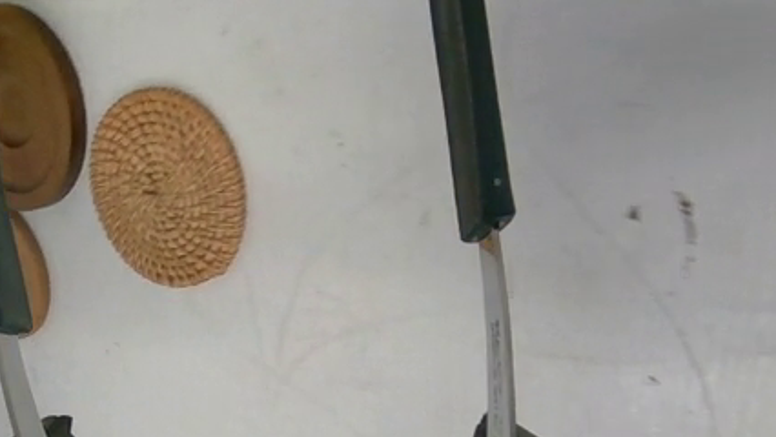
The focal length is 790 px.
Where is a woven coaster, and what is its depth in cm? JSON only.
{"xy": [170, 199], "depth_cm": 38.2}
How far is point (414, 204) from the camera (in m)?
0.314
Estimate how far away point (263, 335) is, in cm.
38.3
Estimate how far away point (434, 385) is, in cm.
33.6
